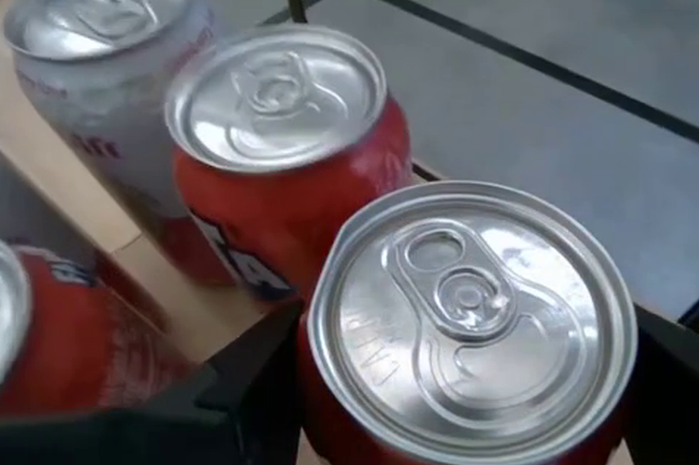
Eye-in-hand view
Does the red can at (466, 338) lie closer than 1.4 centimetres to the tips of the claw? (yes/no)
No
